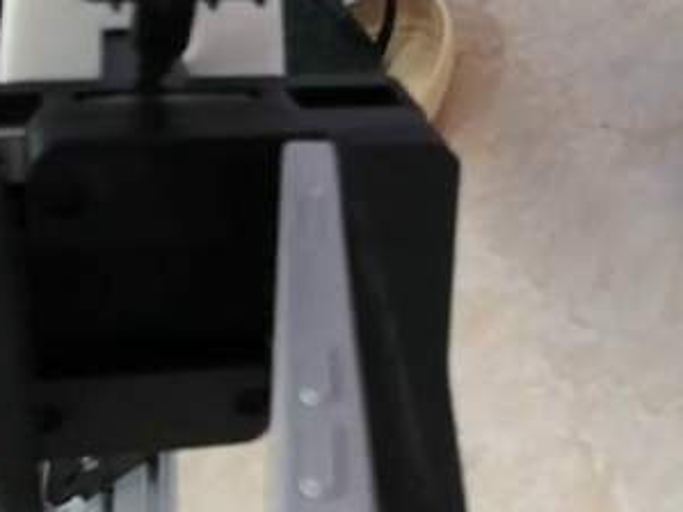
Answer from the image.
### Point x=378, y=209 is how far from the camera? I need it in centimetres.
18.1cm.

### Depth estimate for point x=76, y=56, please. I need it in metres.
0.237m.

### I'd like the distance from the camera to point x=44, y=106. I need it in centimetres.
19.6cm.

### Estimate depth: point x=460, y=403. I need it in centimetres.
45.9cm.

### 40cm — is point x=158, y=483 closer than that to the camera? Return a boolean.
False

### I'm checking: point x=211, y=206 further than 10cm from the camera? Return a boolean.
True

